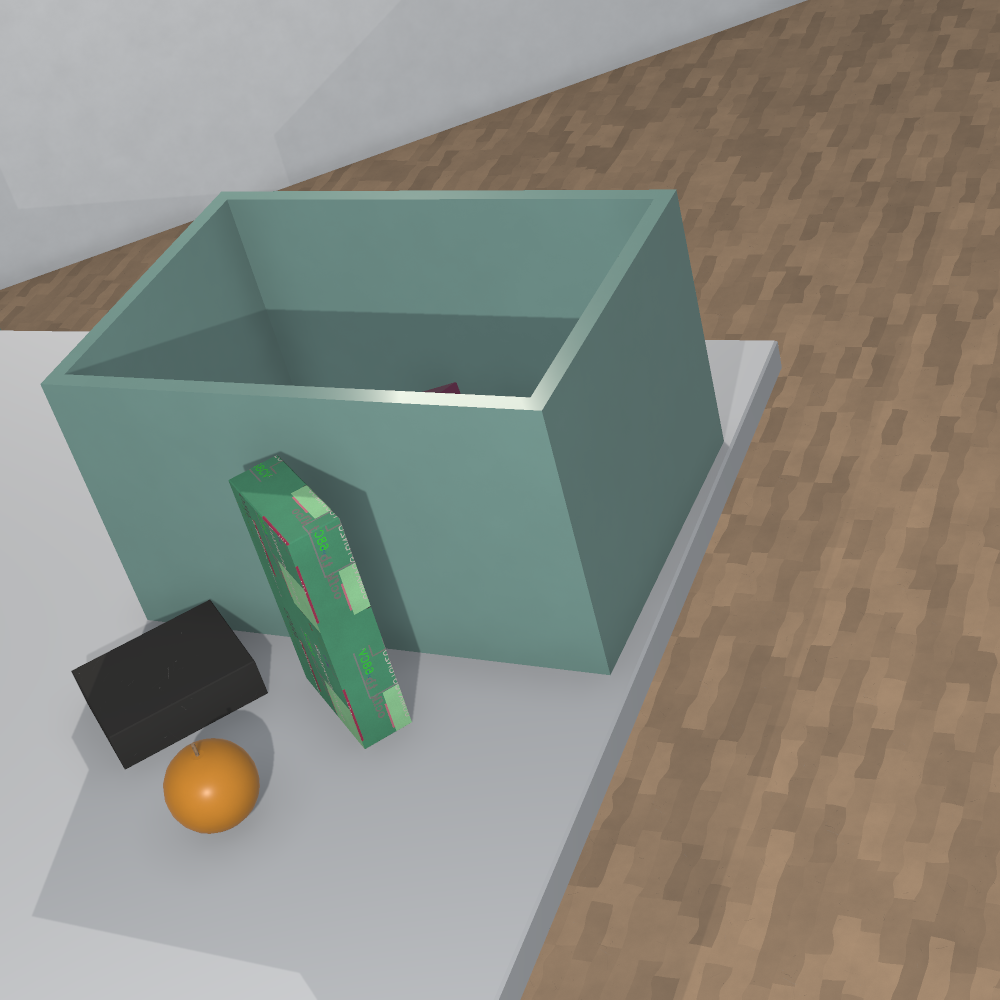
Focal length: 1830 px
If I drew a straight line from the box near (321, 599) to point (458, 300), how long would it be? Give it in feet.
Straight line: 1.1 feet.

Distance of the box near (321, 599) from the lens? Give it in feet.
Depth: 3.8 feet.

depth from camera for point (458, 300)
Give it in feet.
It's roughly 4.6 feet from the lens.

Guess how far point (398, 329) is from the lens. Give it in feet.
I'd estimate 4.7 feet.

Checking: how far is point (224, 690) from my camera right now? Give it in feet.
About 4.2 feet.

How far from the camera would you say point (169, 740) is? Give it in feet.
Around 4.2 feet.

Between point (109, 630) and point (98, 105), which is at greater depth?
Probably point (98, 105).

